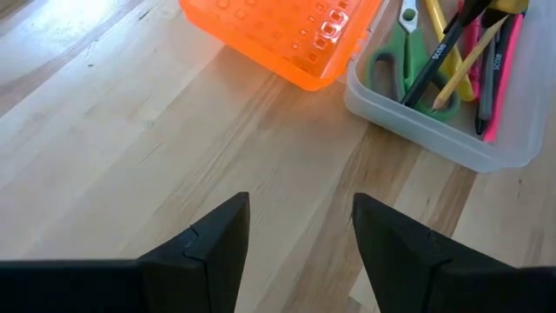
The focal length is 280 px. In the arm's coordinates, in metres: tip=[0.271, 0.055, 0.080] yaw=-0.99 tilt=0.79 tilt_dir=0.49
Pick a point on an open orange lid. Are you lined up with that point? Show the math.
Open orange lid: at (287, 38)
Spot straight below the gripper: (285, 241)
Offset right in the picture ≈ 0.002 m
Offset up in the picture ≈ 0.161 m
Picture right, in the arm's axes = (cos(yaw), sin(yaw)) = (cos(-0.99), sin(-0.99)) = (0.549, -0.836)
Picture up, in the arm's axes = (-sin(yaw), cos(yaw)) = (0.836, 0.549)
Move = offset right * picture right + offset up * picture up = 0.002 * (0.549, -0.836) + 0.161 * (0.836, 0.549) = (0.136, 0.087) m
Goal = tip + move = (0.271, 0.055) + (0.136, 0.087) = (0.407, 0.142) m
Length of the move = sqrt(0.136^2 + 0.087^2) = 0.161 m
Lined up (within 0.02 m)? 0.161 >= 0.02, so no
